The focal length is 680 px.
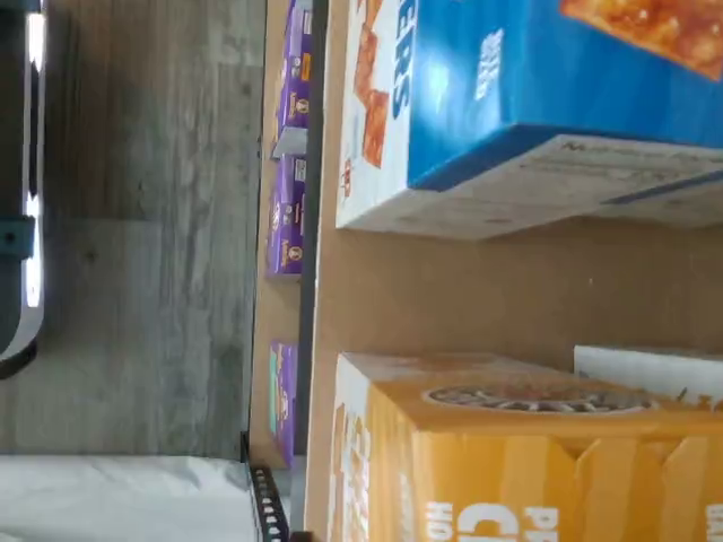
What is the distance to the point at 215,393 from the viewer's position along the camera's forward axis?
1.02 meters

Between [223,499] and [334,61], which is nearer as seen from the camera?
[334,61]

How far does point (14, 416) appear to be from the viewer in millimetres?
960

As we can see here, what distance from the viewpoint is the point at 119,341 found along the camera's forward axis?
0.99m

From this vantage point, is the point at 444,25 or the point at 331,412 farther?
the point at 331,412

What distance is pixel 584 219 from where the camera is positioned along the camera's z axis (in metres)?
0.36

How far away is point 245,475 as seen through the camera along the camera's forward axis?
0.96 m

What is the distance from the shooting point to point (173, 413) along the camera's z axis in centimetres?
100.6

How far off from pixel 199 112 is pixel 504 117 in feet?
3.16

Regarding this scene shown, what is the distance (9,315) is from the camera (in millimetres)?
661

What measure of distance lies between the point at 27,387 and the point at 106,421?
0.12 meters

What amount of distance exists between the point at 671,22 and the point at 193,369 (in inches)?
37.67

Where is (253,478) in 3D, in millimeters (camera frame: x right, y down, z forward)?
(-155, 256, 898)

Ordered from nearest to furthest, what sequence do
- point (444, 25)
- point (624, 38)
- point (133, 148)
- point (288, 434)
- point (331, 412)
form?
point (624, 38), point (444, 25), point (331, 412), point (288, 434), point (133, 148)

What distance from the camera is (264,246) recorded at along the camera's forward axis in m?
0.97

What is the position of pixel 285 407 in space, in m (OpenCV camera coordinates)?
(-0.102, 0.147, 0.808)

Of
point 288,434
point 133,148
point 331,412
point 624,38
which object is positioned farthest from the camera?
point 133,148

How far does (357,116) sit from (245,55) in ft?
2.71

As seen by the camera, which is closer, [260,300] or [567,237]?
[567,237]

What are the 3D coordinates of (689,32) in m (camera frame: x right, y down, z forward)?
(0.060, -0.048, 0.130)

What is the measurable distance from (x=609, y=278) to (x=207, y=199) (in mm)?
768

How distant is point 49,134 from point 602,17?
1003mm

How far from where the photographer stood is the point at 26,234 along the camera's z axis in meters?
0.64
